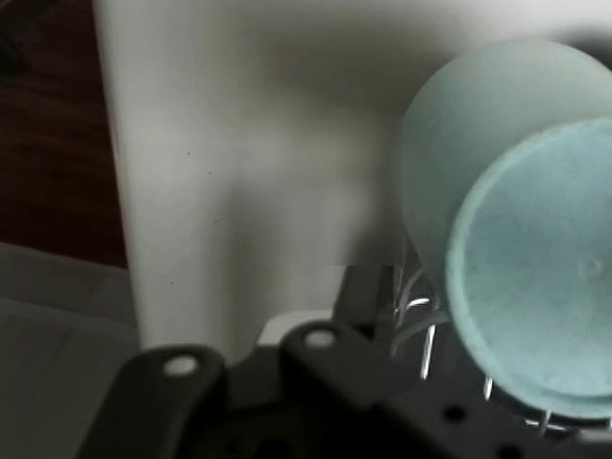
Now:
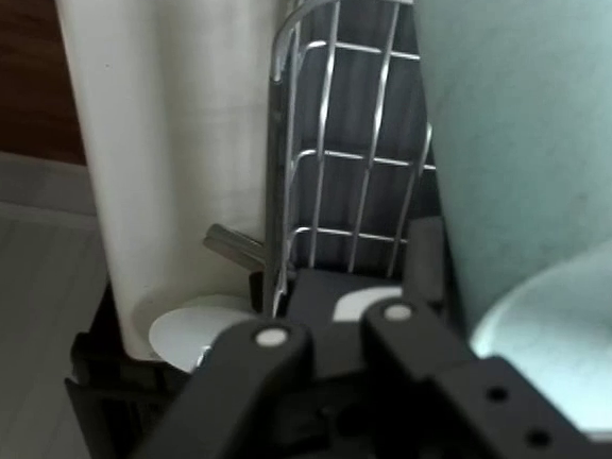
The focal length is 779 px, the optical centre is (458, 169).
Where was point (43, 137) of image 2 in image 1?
[100, 243]
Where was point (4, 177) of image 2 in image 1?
[63, 282]
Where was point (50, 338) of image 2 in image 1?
hidden
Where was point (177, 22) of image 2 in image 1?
[254, 246]
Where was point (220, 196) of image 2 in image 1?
hidden
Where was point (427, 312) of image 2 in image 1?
on the gripper
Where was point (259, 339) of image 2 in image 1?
on the gripper
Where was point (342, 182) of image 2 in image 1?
hidden
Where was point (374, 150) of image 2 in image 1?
hidden
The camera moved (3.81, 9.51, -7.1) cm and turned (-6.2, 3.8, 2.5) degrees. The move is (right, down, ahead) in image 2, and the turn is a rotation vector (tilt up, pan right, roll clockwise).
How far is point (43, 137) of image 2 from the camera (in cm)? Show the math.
Match in image 1: (100, 243)
Lens distortion: small
Without the rotation = (100, 243) rotated by (6.2, -3.8, -2.5) degrees = (39, 177)
Shift in y = 177 - 137 = 40 px
Pixels from centre = 177 - 169 = 8 px
Depth = (focal length * move down - pixels from centre * move ahead) / shift = (779 * 9.51 - 8 * (-7.1)) / 40 = (7408.29 - (-56.8)) / 40 = 7465.09 / 40 = 186.6 cm
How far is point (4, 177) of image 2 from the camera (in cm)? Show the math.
Match in image 1: (63, 282)
Lens distortion: small
Without the rotation = (63, 282) rotated by (6.2, -3.8, -2.5) degrees = (4, 218)
Shift in y = 218 - 177 = 41 px
Pixels from centre = 218 - 169 = 49 px
Depth = (focal length * move down - pixels from centre * move ahead) / shift = (779 * 9.51 - 49 * (-7.1)) / 41 = (7408.29 - (-347.9)) / 41 = 7756.19 / 41 = 189.2 cm
